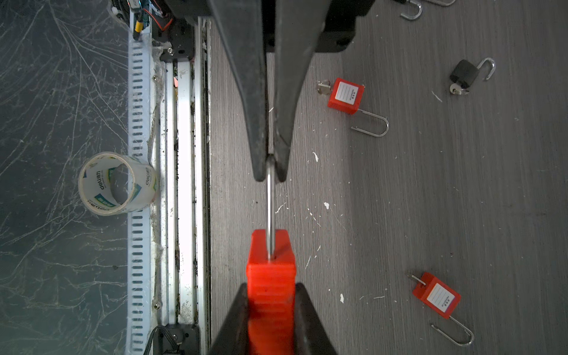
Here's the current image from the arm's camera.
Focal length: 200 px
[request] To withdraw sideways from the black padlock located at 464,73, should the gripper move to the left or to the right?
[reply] left
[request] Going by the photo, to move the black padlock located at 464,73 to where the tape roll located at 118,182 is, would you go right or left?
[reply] left
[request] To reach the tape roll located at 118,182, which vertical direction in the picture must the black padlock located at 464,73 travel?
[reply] down
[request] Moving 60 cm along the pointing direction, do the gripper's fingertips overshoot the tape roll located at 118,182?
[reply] Yes
